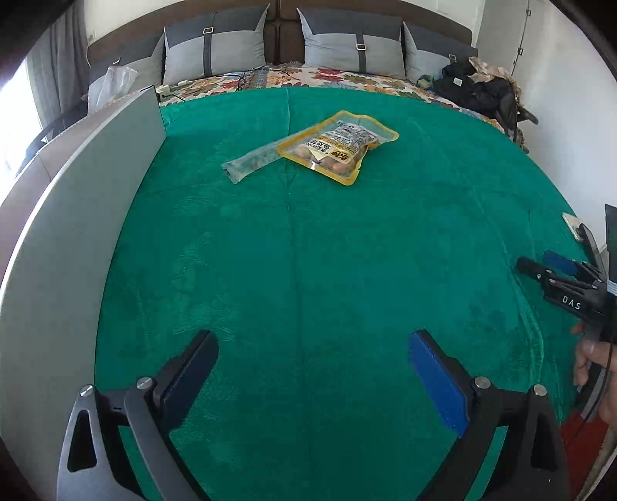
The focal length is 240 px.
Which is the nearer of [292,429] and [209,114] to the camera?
[292,429]

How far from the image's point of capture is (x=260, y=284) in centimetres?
16.9

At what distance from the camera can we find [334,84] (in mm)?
693

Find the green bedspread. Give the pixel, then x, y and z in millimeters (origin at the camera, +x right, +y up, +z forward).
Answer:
[309,270], at (-2, -4, 178)

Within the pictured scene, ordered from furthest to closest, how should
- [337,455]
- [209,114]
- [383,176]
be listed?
[209,114], [383,176], [337,455]

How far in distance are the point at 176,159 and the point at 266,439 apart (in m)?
0.328

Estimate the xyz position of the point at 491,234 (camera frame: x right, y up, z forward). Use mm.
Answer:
(207, 35, 215)

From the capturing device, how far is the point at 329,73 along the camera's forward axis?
2.731ft

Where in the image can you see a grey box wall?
[77,231]

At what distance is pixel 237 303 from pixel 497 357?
0.698ft

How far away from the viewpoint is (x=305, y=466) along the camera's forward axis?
0.104 metres

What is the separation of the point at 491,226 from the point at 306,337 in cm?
24.9

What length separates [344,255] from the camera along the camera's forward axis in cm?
18.7

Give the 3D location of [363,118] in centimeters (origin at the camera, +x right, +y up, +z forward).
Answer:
(7.4, 21.0, 28.8)

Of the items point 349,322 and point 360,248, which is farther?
point 360,248

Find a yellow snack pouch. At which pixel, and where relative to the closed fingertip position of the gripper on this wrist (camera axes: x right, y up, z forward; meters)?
(339, 147), offset (0.031, 0.166, 0.109)

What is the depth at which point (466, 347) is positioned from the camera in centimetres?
14.7

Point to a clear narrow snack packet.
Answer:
[251, 162]

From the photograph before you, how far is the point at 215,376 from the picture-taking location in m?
0.131

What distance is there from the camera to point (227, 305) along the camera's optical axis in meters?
0.159

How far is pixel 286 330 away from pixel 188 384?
0.083 meters
